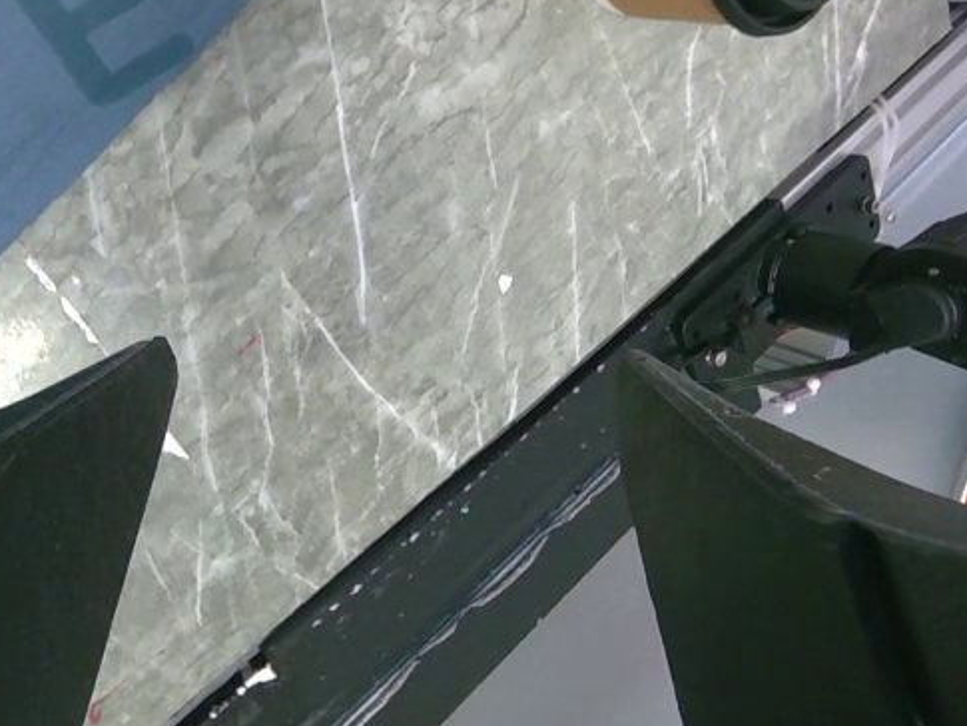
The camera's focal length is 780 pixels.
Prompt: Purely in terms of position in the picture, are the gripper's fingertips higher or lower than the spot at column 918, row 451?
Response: In the picture, the gripper's fingertips appear higher than the spot at column 918, row 451.

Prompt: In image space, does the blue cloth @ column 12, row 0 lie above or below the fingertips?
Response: The blue cloth @ column 12, row 0 appears above the fingertips in the 2D image.

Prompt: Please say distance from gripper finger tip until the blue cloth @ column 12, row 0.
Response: The Euclidean distance from the gripper fingertips to the blue cloth is 205 millimetres.

